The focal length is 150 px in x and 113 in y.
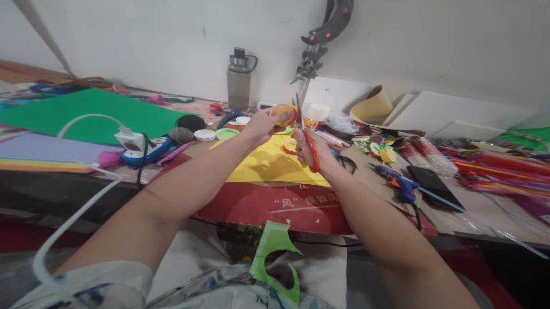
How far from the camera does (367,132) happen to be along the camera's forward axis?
1.818 feet

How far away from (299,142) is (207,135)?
0.282m

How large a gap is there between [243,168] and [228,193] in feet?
0.273

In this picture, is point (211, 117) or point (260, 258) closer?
point (260, 258)

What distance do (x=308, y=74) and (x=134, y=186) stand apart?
1.996ft

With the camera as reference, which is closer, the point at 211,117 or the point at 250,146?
the point at 250,146

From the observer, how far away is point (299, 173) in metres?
0.350

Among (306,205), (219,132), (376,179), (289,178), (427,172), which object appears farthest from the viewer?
(427,172)

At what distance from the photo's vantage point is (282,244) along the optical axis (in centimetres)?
25.1

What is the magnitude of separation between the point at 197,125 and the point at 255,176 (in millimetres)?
276

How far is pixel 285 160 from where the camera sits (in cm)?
38.0

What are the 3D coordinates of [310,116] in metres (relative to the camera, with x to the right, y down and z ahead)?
(0.125, -0.177, 0.519)

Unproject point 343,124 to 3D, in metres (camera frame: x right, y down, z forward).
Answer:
(0.230, -0.133, 0.498)

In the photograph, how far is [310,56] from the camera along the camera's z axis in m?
0.440

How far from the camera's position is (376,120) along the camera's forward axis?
2.278 ft

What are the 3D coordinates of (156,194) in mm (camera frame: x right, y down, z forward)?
(-159, 72, 195)

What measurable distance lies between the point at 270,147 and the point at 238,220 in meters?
0.254

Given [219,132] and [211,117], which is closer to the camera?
[219,132]

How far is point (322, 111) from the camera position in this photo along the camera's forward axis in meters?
0.508

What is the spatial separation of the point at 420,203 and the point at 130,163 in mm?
649

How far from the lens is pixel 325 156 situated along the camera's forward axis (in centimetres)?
26.9

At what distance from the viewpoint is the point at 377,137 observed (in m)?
0.535

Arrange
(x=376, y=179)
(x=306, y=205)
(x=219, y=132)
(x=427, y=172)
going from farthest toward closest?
(x=427, y=172)
(x=219, y=132)
(x=376, y=179)
(x=306, y=205)
